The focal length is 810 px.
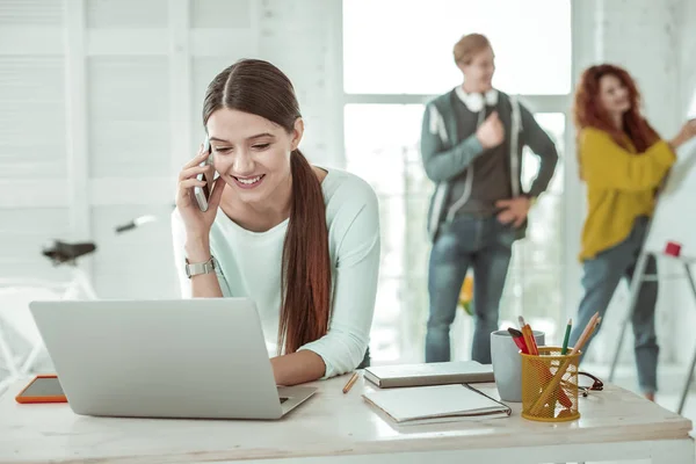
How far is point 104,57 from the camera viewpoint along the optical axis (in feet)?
12.3

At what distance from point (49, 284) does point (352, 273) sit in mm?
2506

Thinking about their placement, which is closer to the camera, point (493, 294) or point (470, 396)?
point (470, 396)

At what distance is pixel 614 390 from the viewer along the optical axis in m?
1.23

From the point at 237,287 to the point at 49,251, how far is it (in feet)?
6.21

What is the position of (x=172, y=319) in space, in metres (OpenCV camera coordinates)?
(-0.22, 0.11, 1.03)

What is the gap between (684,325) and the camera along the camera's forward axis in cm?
398

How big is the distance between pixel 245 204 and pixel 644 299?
245cm

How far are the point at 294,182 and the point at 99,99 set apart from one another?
2.33 m

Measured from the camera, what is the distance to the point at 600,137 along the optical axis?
3568 mm

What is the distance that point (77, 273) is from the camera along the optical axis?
3623 mm

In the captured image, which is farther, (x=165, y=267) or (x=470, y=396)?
(x=165, y=267)

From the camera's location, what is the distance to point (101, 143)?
149 inches

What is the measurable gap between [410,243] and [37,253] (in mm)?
1747

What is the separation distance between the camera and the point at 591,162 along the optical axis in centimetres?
363

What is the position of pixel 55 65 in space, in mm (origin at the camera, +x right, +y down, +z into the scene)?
(-1342, -763, 3730)

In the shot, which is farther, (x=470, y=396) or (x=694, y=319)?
(x=694, y=319)

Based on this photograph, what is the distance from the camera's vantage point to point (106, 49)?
3.74m

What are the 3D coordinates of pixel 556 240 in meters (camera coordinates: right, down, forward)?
(1.03, 0.04, 4.04)

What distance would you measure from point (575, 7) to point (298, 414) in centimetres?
336

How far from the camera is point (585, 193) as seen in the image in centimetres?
400
